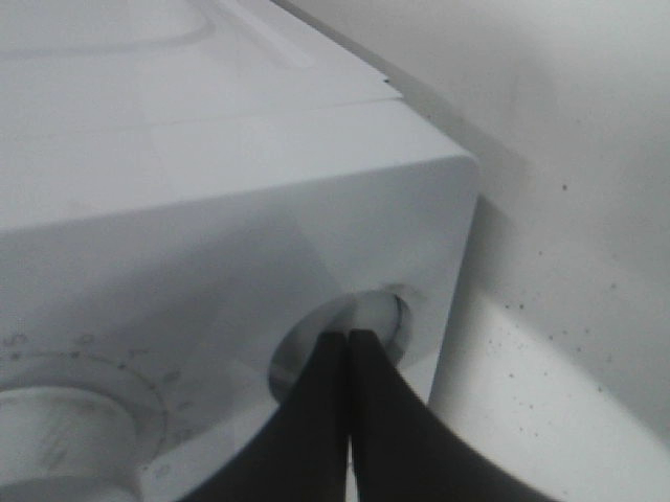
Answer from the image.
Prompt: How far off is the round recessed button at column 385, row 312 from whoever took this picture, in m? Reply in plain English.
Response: Relative to the camera, the round recessed button at column 385, row 312 sits at a depth of 0.11 m.

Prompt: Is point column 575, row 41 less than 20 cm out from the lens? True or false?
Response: true

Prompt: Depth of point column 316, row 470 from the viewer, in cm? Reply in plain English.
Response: The range from the camera to point column 316, row 470 is 7 cm.

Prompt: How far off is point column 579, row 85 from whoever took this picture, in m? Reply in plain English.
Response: Relative to the camera, point column 579, row 85 sits at a depth of 0.10 m.

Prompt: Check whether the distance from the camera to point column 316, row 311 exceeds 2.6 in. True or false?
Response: true

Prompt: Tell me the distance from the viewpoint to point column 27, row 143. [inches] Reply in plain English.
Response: Looking through the camera, point column 27, row 143 is about 4 in away.

